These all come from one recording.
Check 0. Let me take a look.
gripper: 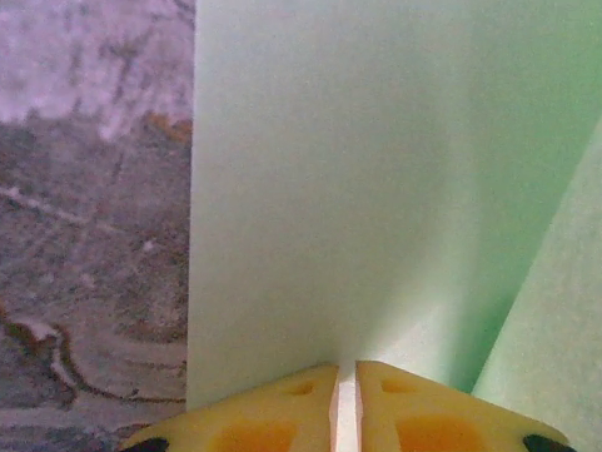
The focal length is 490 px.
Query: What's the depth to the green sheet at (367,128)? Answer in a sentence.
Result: I'd estimate 6.1 centimetres.
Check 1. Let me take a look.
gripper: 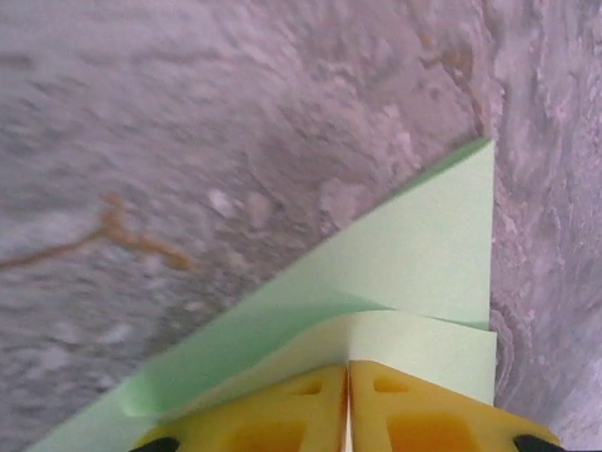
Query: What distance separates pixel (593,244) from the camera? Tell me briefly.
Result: Roughly 16.9 centimetres from the viewpoint.
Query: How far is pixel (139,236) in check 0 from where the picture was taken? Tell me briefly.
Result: 5.2 centimetres, roughly.
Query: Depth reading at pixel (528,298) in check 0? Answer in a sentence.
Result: It's 9.8 centimetres away.
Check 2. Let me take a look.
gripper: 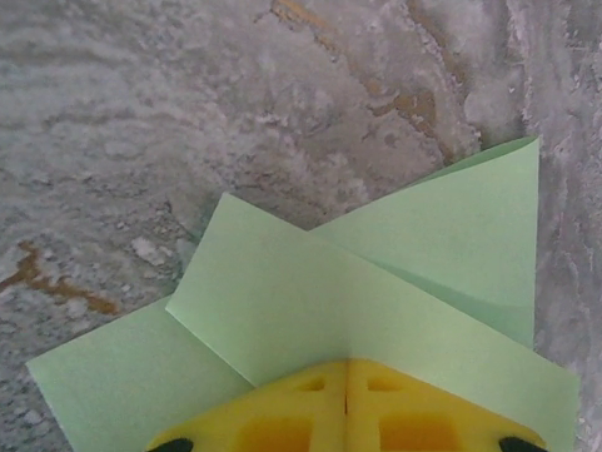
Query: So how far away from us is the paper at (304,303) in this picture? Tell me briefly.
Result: Depth: 8.2 centimetres.
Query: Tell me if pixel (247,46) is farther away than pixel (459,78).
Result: no
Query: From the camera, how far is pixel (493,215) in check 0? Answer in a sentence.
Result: It's 8.5 centimetres away.
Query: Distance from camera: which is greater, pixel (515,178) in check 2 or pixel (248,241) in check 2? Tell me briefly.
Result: Probably pixel (515,178) in check 2.
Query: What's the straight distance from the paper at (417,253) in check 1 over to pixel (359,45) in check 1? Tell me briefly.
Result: Around 4.5 centimetres.
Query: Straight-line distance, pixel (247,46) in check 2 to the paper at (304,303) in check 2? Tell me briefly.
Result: 4.1 centimetres
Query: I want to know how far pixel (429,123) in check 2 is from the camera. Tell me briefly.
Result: Somewhere near 8.7 centimetres.
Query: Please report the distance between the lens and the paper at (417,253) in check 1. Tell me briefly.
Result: 9.7 centimetres.
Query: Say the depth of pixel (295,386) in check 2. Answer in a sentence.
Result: That's 8.0 centimetres.
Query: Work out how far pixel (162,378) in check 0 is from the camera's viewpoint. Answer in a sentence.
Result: It's 6.6 centimetres away.
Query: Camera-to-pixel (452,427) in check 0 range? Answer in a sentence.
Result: It's roughly 7.0 centimetres from the lens.
